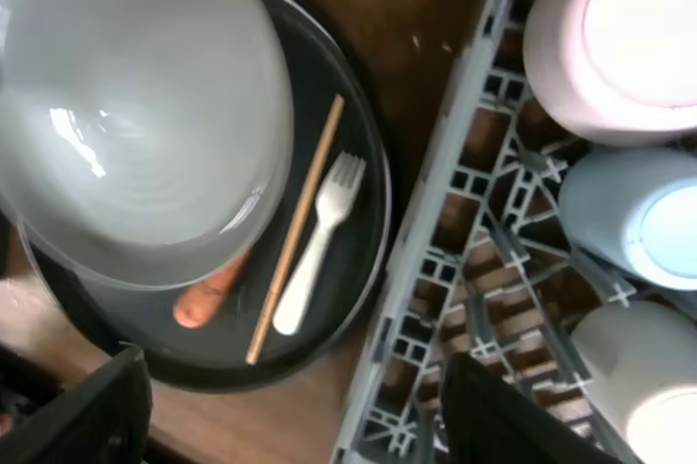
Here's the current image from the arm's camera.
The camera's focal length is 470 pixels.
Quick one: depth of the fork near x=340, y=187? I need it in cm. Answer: 35.8 cm
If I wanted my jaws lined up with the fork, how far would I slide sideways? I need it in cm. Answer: 3.7 cm to the right
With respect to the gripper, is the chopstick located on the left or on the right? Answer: Right
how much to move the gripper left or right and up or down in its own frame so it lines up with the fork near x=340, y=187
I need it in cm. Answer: 3.7 cm to the right and 6.7 cm down
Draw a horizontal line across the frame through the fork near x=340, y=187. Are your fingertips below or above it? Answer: Below
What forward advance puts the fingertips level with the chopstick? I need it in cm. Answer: 26.9 cm
